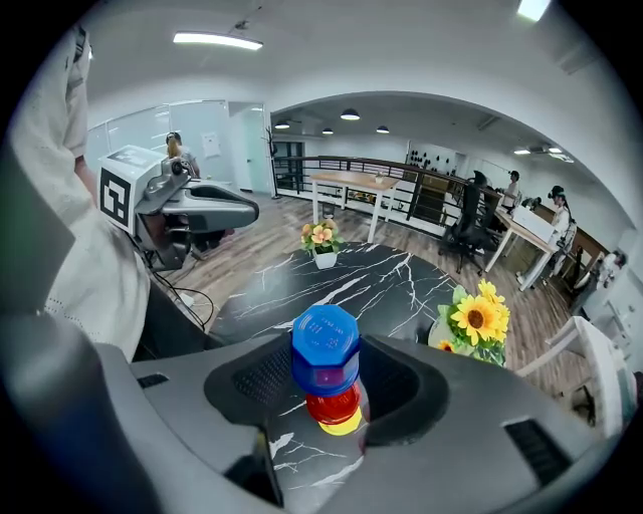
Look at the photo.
Question: Say the depth of the spot at (282, 196). [cm]
Answer: 376.1cm

Question: Is the spot at (435, 325) more remote from the camera than the spot at (405, 226)?
Answer: No

Question: Need depth of the spot at (310, 345) from the camera. [cm]
Answer: 10.4cm

Question: Estimate the distance between the camera and the spot at (440, 262). [cm]
Answer: 173.5cm

Question: what is distance of the spot at (366, 289) to the camera
[cm]
Answer: 45.0cm

